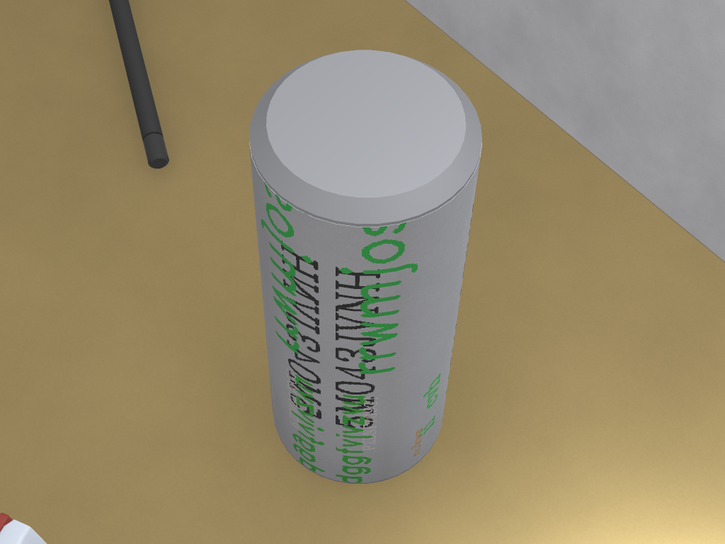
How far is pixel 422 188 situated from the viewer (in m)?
0.26

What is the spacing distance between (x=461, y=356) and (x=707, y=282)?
0.297 ft

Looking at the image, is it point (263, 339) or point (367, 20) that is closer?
point (263, 339)

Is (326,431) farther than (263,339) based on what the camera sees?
No

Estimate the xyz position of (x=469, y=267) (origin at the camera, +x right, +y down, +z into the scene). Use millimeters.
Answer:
(36, -2, 417)

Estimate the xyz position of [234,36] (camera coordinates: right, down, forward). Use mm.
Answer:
(-50, -93, 481)

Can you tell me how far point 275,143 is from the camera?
270 mm

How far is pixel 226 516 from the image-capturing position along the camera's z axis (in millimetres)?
362

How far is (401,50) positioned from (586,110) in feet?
1.66

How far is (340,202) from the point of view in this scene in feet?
0.86

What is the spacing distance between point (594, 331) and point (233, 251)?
125mm

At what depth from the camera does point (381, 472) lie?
36.0cm

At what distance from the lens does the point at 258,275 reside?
0.41m

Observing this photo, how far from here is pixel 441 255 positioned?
28.3cm

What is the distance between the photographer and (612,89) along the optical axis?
91.8 cm

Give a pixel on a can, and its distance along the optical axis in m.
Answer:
(362, 255), 0.272 m

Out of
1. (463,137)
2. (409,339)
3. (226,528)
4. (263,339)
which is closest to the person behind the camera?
(463,137)
